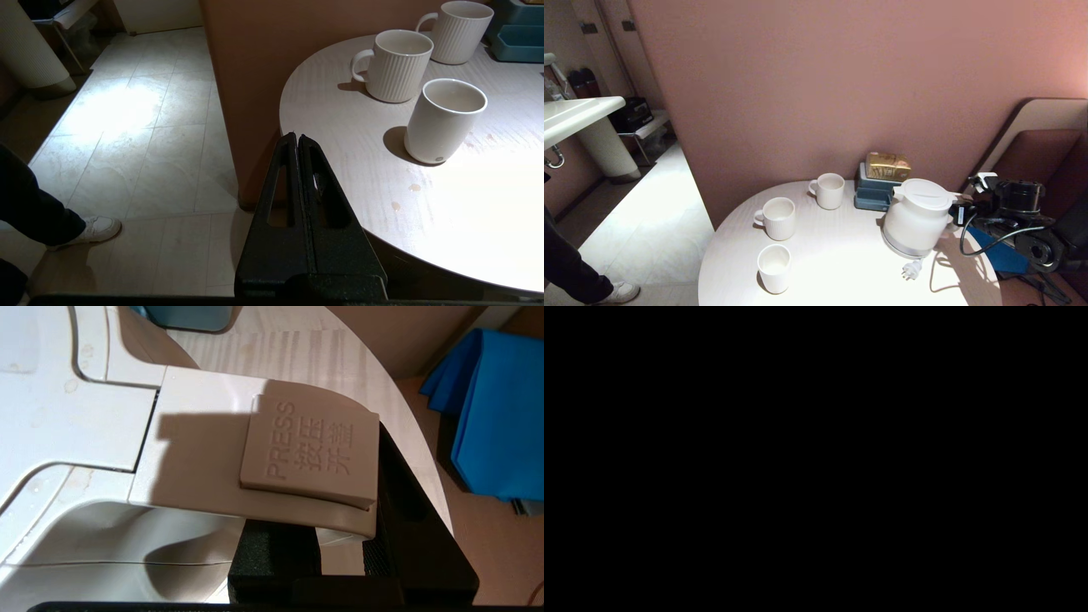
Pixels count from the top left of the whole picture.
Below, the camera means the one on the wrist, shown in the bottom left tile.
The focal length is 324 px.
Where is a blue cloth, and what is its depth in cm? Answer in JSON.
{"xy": [537, 417], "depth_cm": 46.5}
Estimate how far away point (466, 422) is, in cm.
44.4
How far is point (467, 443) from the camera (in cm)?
45.5
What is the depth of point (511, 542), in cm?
52.2
